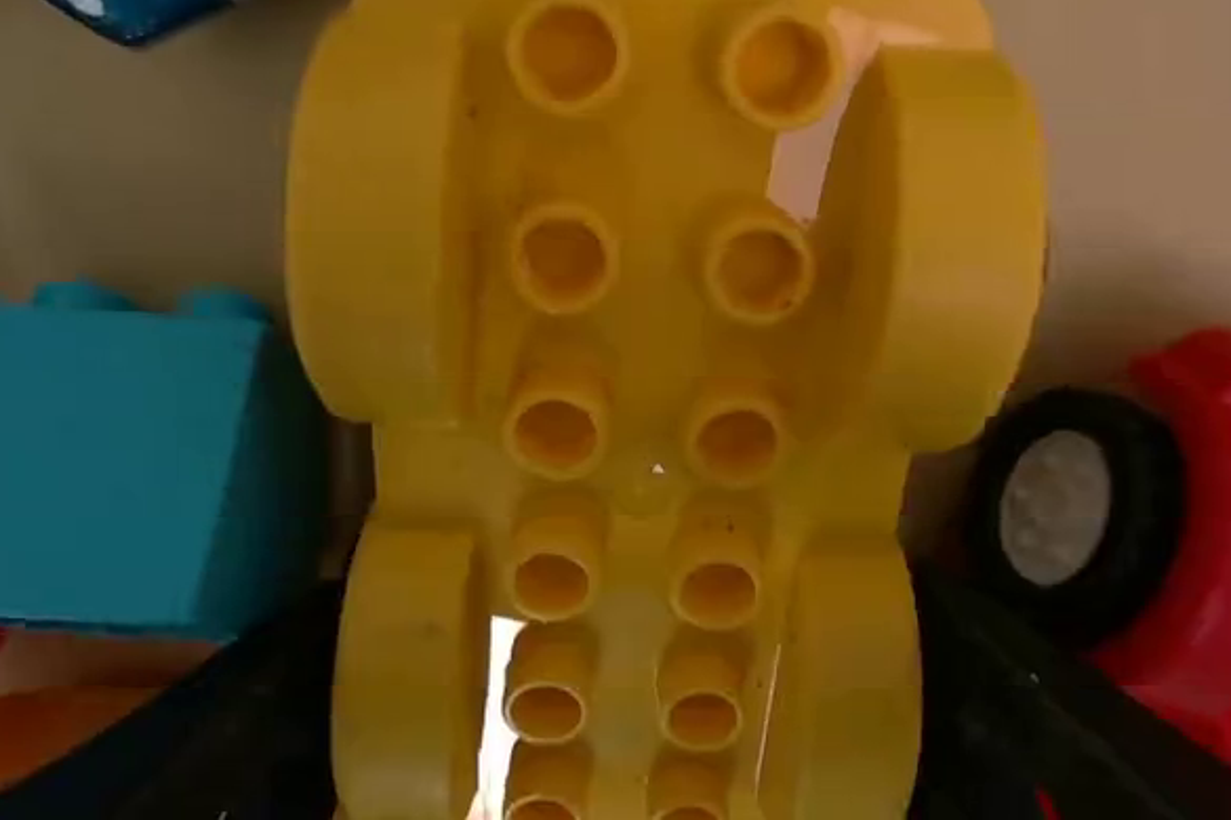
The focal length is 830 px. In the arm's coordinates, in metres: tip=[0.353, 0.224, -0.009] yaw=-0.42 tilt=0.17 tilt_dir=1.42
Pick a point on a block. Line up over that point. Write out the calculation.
Block: pixel (97, 465)
Where the gripper would land: (636, 621)
Gap right in the image ≈ -0.049 m
Gap up in the image ≈ 0.025 m
Image right, in the arm's axes = (cos(yaw), sin(yaw)) = (cos(-0.42), sin(-0.42)) = (0.913, -0.408)
Image up, in the arm's axes = (-sin(yaw), cos(yaw)) = (0.408, 0.913)
Move = gap right × image right + gap up × image up = -0.049 × (0.913, -0.408) + 0.025 × (0.408, 0.913) = (-0.035, 0.043) m
Goal = tip + move = (0.353, 0.224) + (-0.035, 0.043) = (0.318, 0.267) m
Distance to move = √((-0.035)² + 0.043²) = 0.055 m
Lined up already (within 0.02 m)? 0.055 ≥ 0.02, so no
